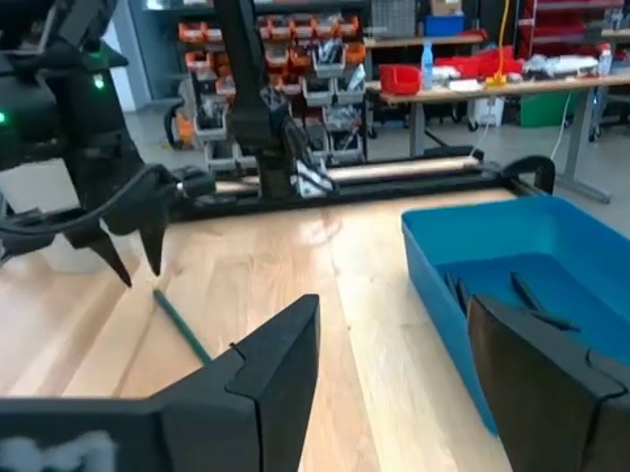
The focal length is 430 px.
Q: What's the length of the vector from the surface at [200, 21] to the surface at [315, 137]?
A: 787 millimetres
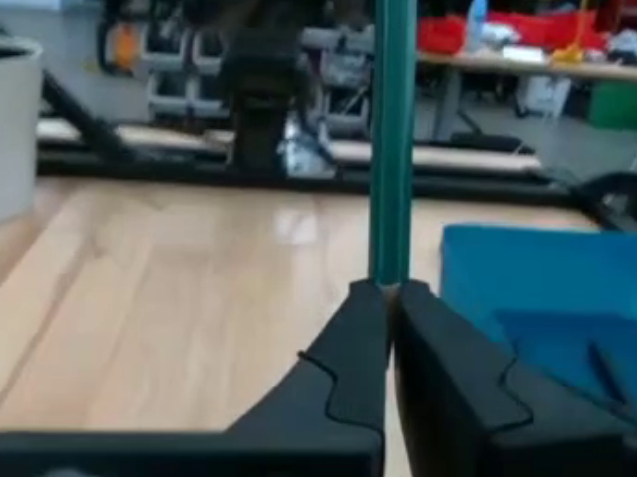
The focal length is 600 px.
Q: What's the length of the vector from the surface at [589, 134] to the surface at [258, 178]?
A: 3917 millimetres
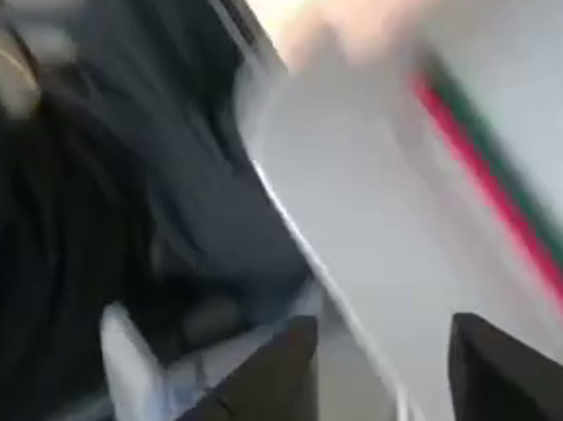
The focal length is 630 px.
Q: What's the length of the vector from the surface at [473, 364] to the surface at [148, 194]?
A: 683 millimetres
